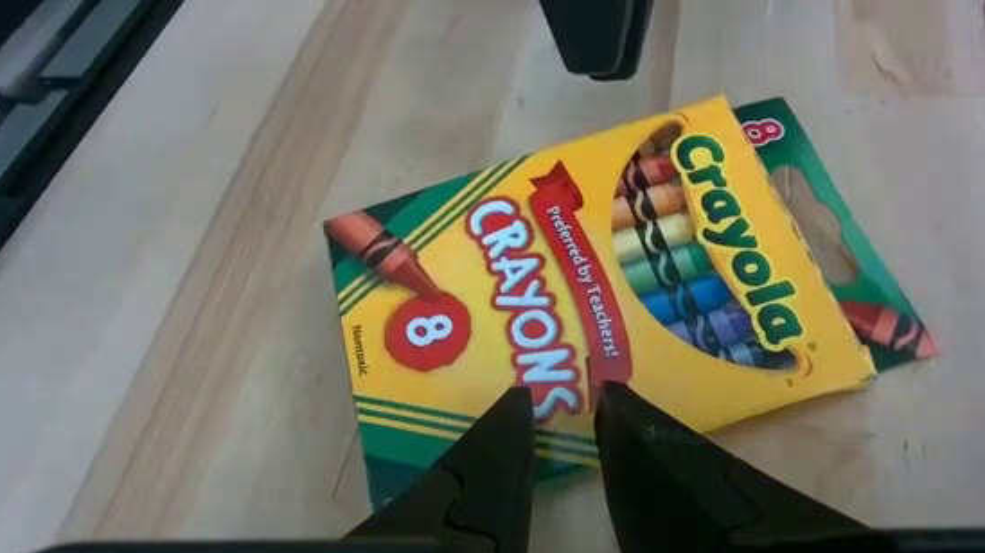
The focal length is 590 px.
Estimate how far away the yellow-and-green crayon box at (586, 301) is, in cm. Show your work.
Physical size ≈ 8.5 cm
Opposite edges: (351, 371), (801, 238)
Size in pixels = sqrt((801 - 351)^2 + (371 - 238)^2) = 469 px
Distance = focal length * physical size / size in pixels = 590 * 8.5 / 469 = 10.7 cm
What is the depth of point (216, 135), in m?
0.151
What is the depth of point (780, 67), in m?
0.135
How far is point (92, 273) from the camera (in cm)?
13.6
